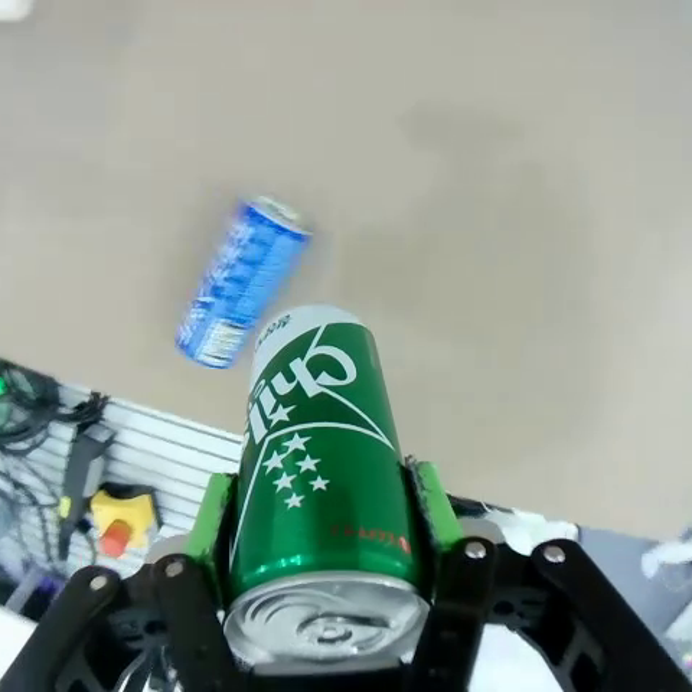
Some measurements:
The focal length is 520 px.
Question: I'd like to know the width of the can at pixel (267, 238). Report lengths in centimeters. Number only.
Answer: 5.2

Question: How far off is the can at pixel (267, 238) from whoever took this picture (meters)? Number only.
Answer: 0.355

